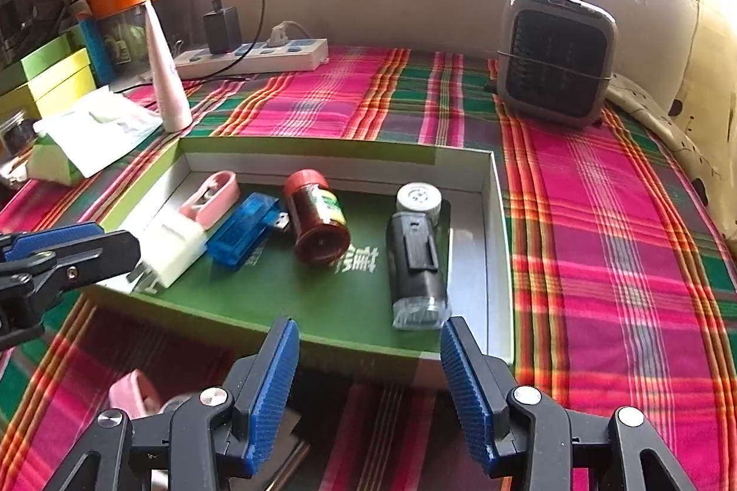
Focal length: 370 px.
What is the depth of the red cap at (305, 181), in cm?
22.6
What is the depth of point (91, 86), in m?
0.493
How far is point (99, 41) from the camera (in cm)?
48.1
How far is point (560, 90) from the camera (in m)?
0.303
